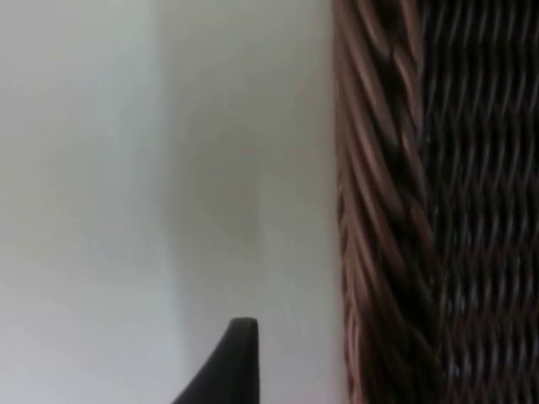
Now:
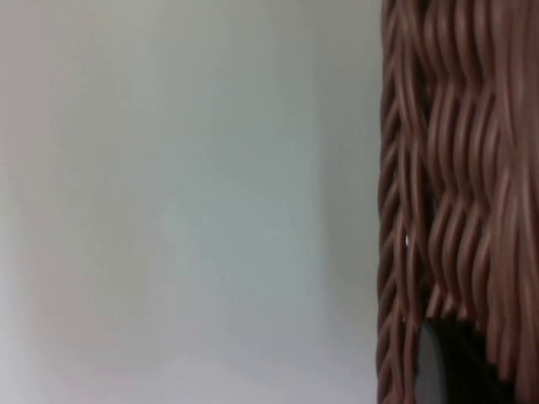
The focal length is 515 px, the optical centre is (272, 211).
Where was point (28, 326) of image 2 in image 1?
out of view
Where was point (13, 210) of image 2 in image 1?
out of view
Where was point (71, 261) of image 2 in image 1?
out of view
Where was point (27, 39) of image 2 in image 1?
out of view
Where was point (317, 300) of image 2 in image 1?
out of view
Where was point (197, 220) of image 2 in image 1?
out of view
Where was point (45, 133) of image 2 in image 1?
out of view
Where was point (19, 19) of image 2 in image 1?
out of view
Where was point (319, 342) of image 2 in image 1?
out of view
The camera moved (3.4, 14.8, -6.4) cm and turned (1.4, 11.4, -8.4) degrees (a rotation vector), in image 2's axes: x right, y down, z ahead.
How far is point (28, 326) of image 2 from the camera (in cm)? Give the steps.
In image 1: out of view, so can't triangulate
Depth by eye ~ 23.3 cm
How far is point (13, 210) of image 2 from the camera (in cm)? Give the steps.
In image 1: out of view, so can't triangulate
Depth by eye ~ 22.3 cm
